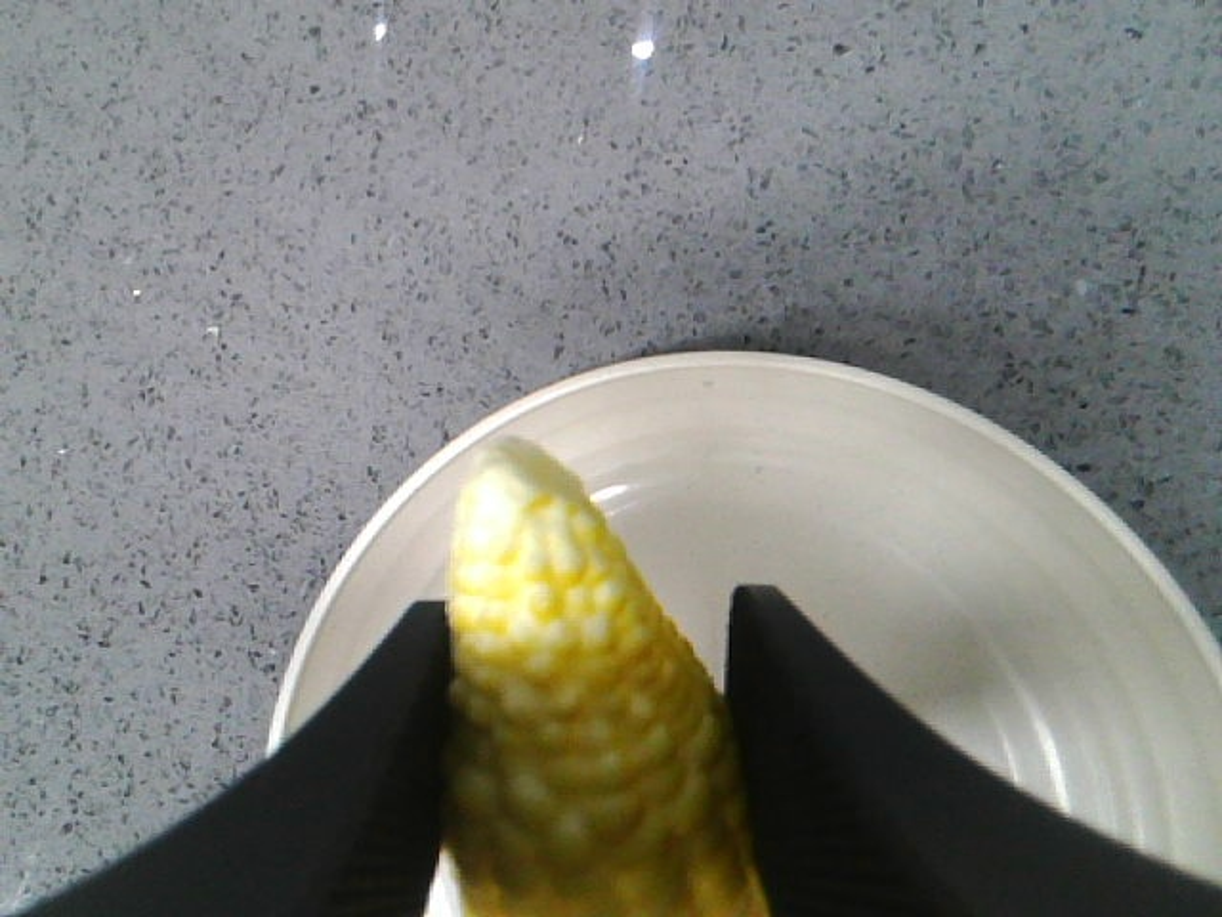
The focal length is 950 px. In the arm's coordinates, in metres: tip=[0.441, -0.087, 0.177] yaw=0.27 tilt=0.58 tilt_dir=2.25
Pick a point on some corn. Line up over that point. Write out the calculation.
Corn: at (592, 765)
Where the gripper would land: (592, 655)
Error right in the picture ≈ 0.005 m
Error up in the picture ≈ -0.010 m
Picture right, in the arm's axes = (cos(yaw), sin(yaw)) = (cos(0.27), sin(0.27)) = (0.964, 0.267)
Picture up, in the arm's axes = (-sin(yaw), cos(yaw)) = (-0.267, 0.964)
Move = error right × picture right + error up × picture up = 0.005 × (0.964, 0.267) + (-0.010) × (-0.267, 0.964) = (0.007, -0.008) m
Goal = tip + move = (0.441, -0.087) + (0.007, -0.008) = (0.448, -0.095) m
Length of the move = √(0.007² + (-0.008)²) = 0.011 m
Lined up before moving (within 0.02 m)? 0.011 < 0.02, so yes
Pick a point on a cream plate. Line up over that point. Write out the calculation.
Cream plate: at (944, 553)
Where the gripper would land: (592, 655)
Error right in the picture ≈ 0.054 m
Error up in the picture ≈ 0.014 m
Picture right, in the arm's axes = (cos(yaw), sin(yaw)) = (cos(0.27), sin(0.27)) = (0.964, 0.267)
Picture up, in the arm's axes = (-sin(yaw), cos(yaw)) = (-0.267, 0.964)
Move = error right × picture right + error up × picture up = 0.054 × (0.964, 0.267) + 0.014 × (-0.267, 0.964) = (0.048, 0.028) m
Goal = tip + move = (0.441, -0.087) + (0.048, 0.028) = (0.489, -0.059) m
Length of the move = √(0.048² + 0.028²) = 0.056 m
Lined up before moving (within 0.02 m)? 0.056 ≥ 0.02, so no
